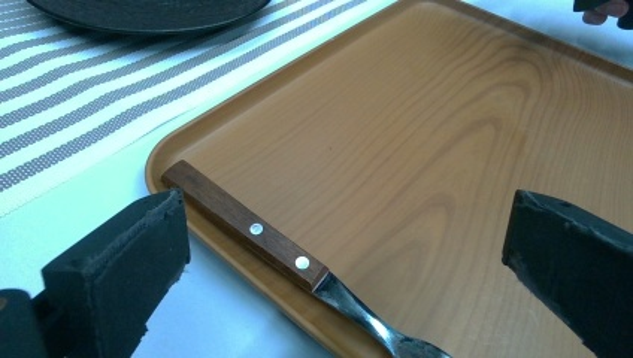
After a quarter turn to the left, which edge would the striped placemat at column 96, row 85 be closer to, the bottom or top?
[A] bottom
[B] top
A
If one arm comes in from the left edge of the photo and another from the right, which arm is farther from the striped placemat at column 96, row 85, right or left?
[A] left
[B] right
B
